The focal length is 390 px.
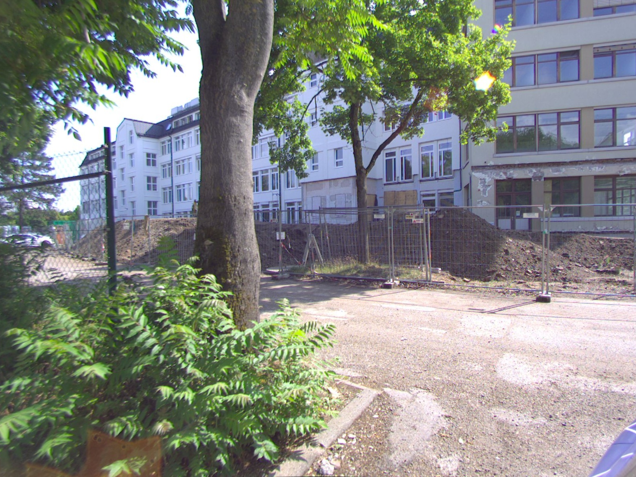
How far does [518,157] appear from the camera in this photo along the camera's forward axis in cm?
2571

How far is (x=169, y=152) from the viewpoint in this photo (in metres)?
65.1

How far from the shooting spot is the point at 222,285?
32.9 feet

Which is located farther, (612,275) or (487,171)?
(487,171)

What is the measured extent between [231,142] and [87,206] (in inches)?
49.6

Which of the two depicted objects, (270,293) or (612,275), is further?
(612,275)

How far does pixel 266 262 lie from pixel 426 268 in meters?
6.21

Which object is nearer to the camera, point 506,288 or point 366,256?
point 506,288

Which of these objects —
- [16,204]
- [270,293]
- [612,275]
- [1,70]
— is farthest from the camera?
[16,204]

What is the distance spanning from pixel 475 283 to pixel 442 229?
3496mm

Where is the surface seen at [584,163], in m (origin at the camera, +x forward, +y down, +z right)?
(24.89, -4.56, 16.98)

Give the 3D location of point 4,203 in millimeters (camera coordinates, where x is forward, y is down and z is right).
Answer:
(53870, -4565, -42490)

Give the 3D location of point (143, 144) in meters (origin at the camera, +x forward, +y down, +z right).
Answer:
(66.09, -15.23, -29.16)

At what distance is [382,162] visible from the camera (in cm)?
3739

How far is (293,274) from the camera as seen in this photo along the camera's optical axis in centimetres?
1204

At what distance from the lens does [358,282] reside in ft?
34.7

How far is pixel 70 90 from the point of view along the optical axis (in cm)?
225

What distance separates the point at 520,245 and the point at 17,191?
61.9m

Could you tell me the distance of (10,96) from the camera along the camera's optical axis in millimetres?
2305

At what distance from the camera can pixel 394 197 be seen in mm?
36881

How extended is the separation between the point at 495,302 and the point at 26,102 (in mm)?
8055

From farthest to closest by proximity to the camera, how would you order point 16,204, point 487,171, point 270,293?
1. point 16,204
2. point 487,171
3. point 270,293

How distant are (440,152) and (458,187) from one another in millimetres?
3436
